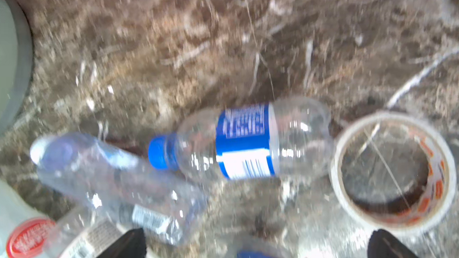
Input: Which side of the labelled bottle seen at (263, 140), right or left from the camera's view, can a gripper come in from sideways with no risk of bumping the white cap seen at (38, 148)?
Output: Right
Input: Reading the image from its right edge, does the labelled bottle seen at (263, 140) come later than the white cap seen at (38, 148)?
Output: No
